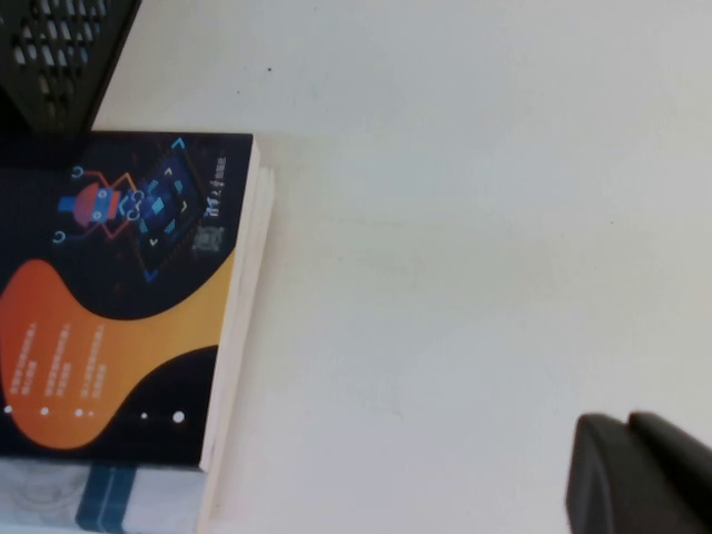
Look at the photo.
- measured depth of the spot at (286,497): 31.2cm
- closer to camera (the spot at (206,404) vs the spot at (97,139)): The spot at (206,404)
- point-to-point distance the spot at (286,497)–the spot at (206,404): 6.2cm
- the spot at (63,316) observed depth: 31.1cm
- the spot at (517,195) depth value: 38.2cm
- additional distance the spot at (250,105) beyond the spot at (197,423): 14.2cm
